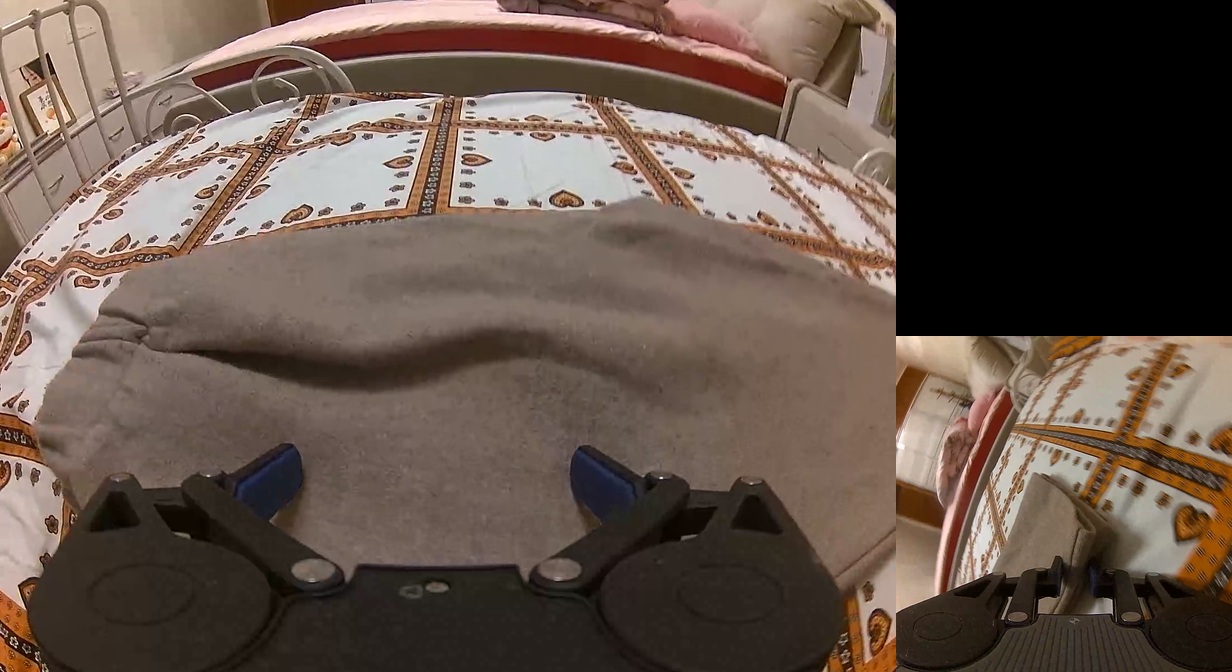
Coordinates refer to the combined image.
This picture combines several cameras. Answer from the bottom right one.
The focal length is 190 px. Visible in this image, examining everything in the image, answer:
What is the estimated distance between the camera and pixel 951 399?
279.5cm

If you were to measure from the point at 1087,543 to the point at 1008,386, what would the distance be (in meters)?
1.138

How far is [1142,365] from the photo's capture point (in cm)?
16.7

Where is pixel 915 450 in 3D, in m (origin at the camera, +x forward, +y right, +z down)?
(2.868, -2.947, -1.093)

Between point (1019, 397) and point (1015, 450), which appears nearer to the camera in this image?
point (1015, 450)

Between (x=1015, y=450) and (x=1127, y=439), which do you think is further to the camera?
(x=1015, y=450)

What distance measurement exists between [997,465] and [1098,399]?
17.02 inches

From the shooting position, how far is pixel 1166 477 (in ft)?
0.384

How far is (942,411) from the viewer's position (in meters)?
2.828

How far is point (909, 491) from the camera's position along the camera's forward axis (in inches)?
128.01

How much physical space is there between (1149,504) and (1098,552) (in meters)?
0.049

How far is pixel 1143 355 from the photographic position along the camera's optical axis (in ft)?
0.565

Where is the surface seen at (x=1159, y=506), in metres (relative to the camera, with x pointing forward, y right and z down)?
(0.116, 0.062, 0.001)

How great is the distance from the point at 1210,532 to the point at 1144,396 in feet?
0.454

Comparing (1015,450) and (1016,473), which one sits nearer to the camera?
(1016,473)

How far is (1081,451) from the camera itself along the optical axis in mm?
207

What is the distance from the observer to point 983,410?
1119 millimetres
